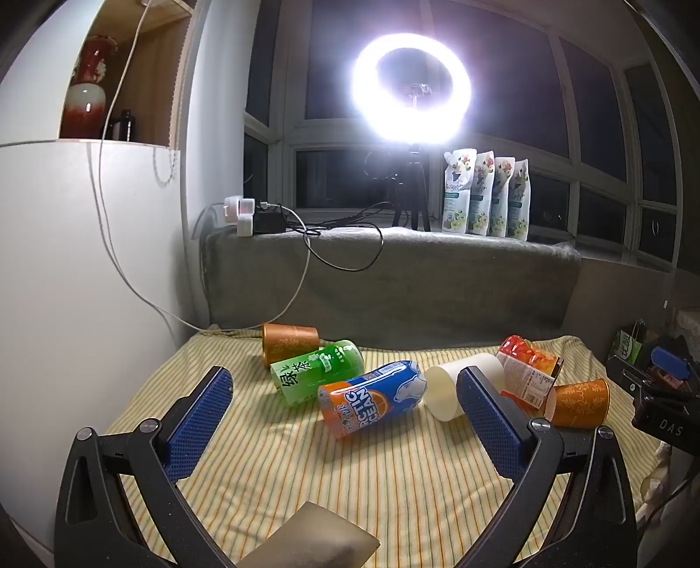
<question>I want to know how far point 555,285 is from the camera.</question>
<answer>Looks like 465 millimetres.</answer>
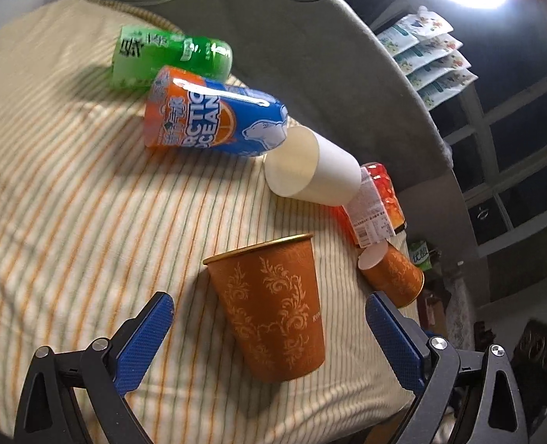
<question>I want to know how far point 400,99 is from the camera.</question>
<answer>Looks like 357 millimetres.</answer>
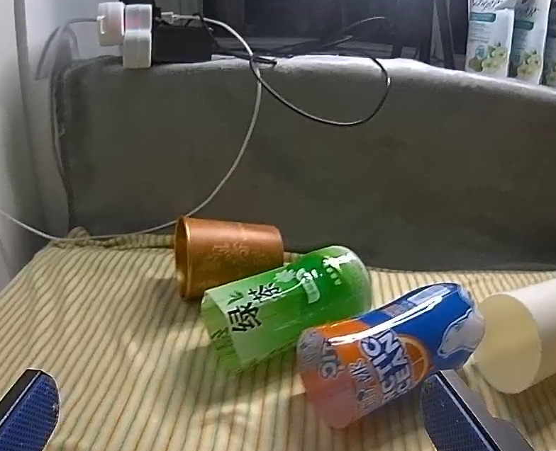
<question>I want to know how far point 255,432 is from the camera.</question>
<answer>Looks like 247 millimetres.</answer>
